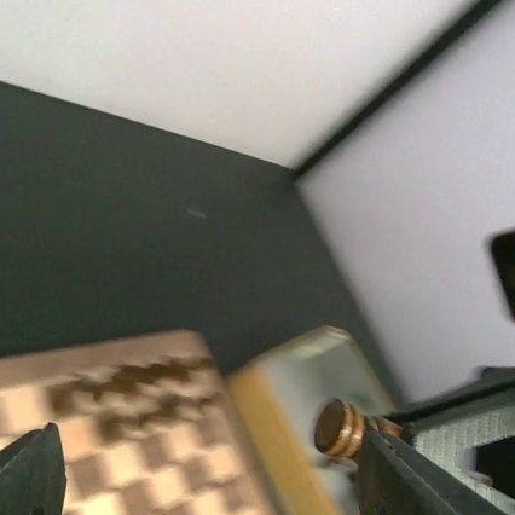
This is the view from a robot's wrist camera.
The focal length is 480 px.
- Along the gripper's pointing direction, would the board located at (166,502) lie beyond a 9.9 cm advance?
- Yes.
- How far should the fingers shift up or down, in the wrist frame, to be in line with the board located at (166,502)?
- Down: 23.4 cm.
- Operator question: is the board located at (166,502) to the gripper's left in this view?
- Yes.
